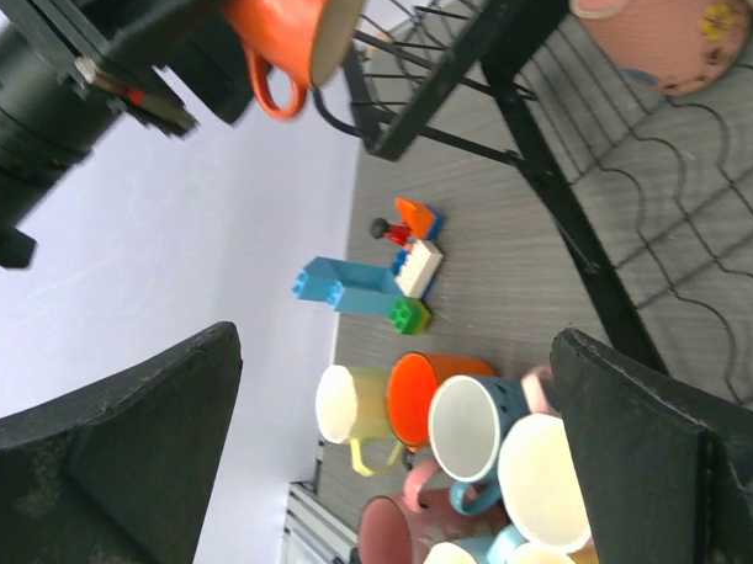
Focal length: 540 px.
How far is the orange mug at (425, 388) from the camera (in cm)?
55.1
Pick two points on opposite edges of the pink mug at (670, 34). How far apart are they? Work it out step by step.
Actual span ≈ 10.7 cm
Edges: (590, 34), (747, 34)
Span in the image = 747 − 590 = 157 px
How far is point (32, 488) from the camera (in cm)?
6.6
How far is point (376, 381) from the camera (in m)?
0.563
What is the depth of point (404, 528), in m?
0.470
